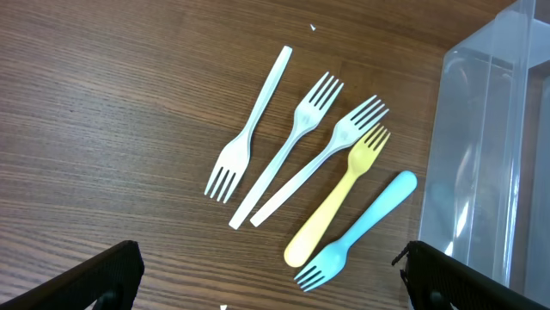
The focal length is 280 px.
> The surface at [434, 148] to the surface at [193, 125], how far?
0.248 m.
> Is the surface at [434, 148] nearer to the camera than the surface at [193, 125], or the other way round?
The surface at [193, 125].
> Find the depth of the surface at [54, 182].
0.229 m.
